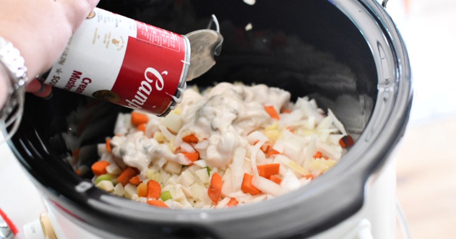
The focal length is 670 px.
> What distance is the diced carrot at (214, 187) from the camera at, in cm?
Roughly 57.7 centimetres
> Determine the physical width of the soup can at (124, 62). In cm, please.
Roughly 6.6 centimetres
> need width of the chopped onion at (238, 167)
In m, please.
Roughly 0.010 metres
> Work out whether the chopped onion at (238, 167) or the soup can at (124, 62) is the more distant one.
The chopped onion
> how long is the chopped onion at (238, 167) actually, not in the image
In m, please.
Roughly 0.037 metres
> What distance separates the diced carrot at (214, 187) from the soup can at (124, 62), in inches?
Roughly 5.6 inches
